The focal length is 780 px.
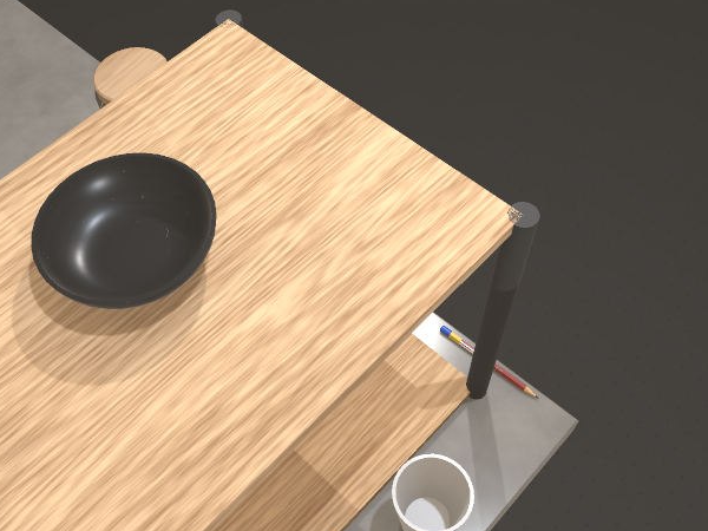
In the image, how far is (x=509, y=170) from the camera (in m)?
1.854

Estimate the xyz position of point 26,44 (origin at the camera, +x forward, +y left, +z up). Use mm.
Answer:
(1063, 450, 304)

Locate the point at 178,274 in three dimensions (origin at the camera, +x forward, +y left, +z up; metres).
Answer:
(0.499, 0.113, -0.006)

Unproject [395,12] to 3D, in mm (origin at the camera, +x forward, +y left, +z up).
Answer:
(2162, -114, 693)

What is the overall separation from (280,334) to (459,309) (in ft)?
3.954

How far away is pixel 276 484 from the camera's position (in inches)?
28.10

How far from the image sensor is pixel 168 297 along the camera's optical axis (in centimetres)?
49.9

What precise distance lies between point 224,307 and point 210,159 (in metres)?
0.124

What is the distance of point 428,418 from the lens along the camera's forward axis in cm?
74.6

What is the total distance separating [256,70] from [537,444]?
16.90 inches

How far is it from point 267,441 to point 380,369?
0.338 m

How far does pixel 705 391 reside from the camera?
1544 mm

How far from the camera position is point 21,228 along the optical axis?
0.532 m

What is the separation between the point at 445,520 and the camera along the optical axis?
2.298 feet

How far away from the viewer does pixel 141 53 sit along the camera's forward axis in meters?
0.841

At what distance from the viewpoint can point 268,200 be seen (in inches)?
21.24
